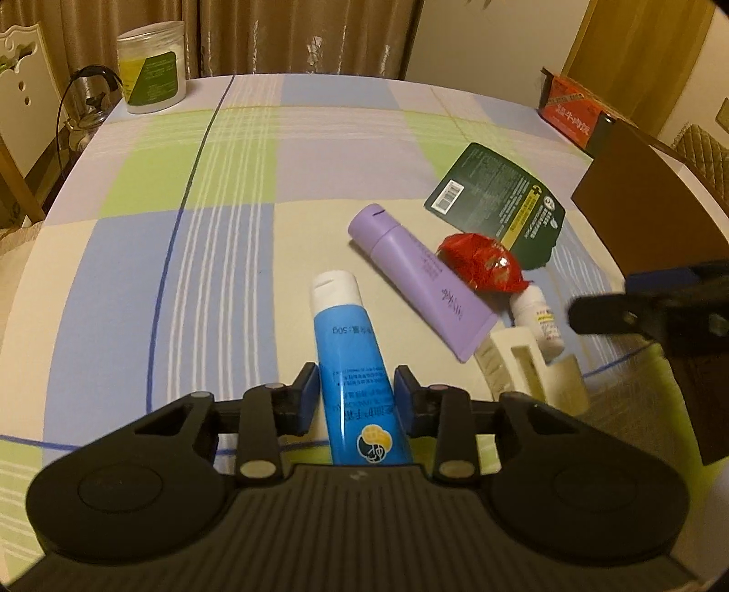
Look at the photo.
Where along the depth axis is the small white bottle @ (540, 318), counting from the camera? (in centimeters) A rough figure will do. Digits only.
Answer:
19
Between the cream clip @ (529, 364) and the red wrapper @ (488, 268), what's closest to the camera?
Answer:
cream clip
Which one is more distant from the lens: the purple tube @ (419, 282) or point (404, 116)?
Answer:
point (404, 116)
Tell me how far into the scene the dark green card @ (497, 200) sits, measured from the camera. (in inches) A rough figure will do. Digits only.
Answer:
10
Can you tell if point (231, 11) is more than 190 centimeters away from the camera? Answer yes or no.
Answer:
no
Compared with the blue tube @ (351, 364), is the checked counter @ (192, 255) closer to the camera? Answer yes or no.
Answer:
no
